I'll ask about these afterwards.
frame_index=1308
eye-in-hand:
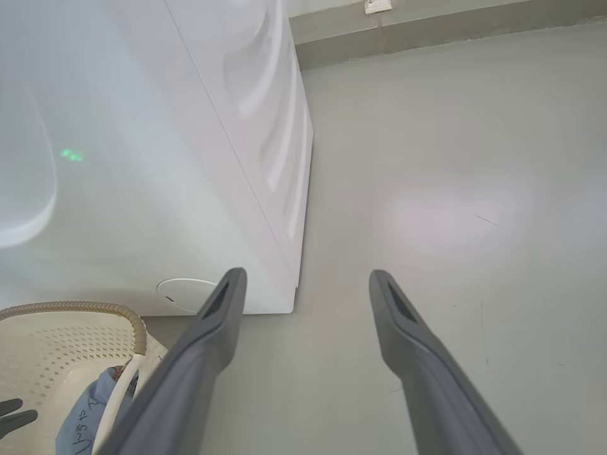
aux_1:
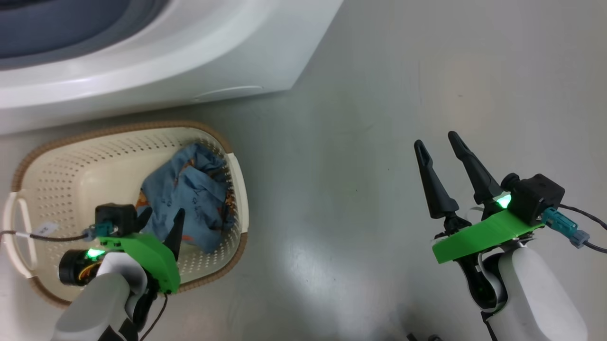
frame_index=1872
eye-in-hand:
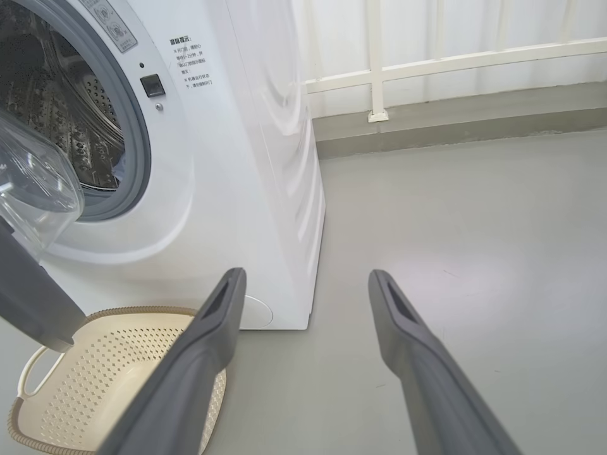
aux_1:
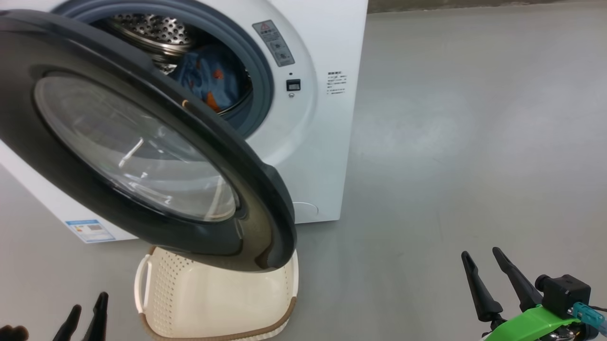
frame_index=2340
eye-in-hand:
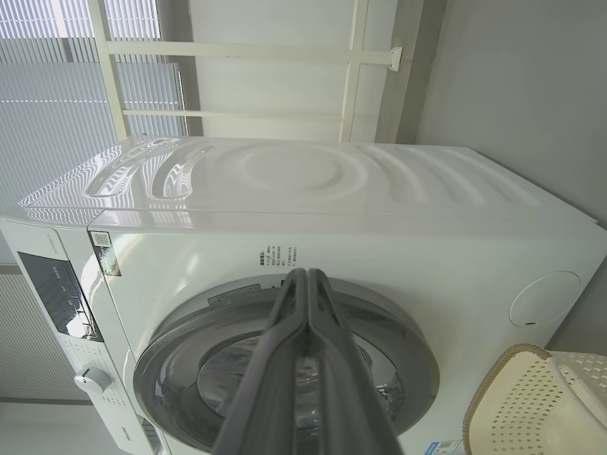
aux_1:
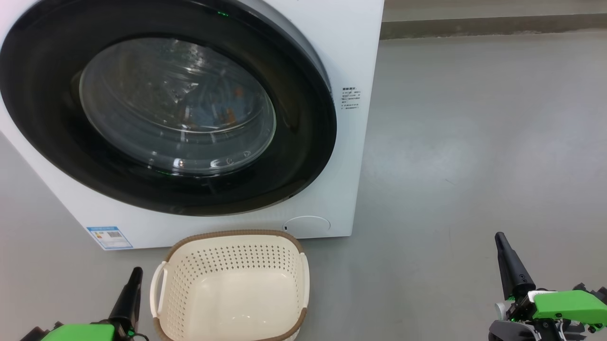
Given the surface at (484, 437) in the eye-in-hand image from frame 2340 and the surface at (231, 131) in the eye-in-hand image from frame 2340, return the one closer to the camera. surface at (484, 437) in the eye-in-hand image from frame 2340
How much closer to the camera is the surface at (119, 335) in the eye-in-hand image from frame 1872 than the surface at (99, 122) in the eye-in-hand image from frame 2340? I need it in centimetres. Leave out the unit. 58.4
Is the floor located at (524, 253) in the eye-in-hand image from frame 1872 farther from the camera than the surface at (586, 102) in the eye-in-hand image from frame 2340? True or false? true
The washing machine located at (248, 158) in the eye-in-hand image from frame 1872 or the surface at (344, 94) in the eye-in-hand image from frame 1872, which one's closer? washing machine located at (248, 158) in the eye-in-hand image from frame 1872
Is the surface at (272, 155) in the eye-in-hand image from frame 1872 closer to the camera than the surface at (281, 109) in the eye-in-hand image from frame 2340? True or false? true
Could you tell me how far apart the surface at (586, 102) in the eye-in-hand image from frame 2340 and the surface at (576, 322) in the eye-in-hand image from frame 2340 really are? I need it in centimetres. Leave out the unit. 34.3
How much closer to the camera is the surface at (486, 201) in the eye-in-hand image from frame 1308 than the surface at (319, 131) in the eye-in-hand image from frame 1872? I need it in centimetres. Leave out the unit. 67.3
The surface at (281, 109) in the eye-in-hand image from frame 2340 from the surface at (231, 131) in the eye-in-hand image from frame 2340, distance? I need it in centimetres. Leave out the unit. 20.3
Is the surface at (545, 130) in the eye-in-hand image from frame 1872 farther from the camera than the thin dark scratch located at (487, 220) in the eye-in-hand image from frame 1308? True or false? true
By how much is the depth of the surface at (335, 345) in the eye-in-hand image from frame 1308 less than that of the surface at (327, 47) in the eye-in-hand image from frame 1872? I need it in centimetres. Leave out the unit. 66.3
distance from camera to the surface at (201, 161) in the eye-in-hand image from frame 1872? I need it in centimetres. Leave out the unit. 36.5
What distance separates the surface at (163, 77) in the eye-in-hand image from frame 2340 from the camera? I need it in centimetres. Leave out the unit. 104.2
